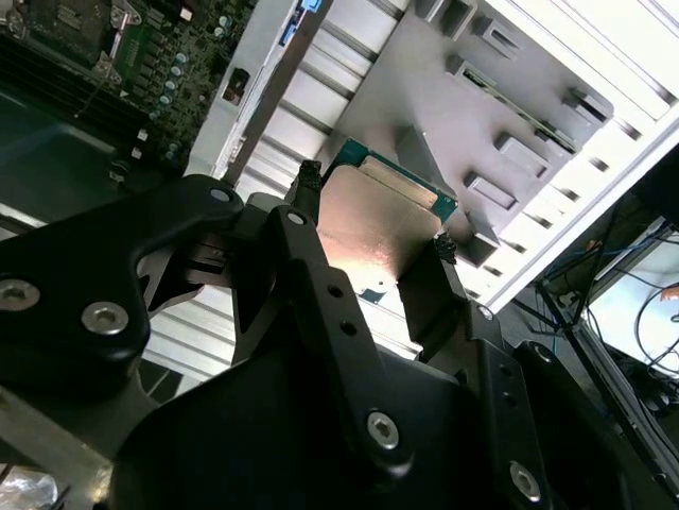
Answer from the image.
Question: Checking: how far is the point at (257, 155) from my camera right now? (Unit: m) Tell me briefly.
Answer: Around 0.433 meters.

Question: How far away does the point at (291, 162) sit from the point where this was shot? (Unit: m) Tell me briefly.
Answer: Estimated at 0.435 meters.

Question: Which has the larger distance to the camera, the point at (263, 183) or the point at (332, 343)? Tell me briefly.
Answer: the point at (263, 183)

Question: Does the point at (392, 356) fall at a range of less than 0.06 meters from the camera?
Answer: no

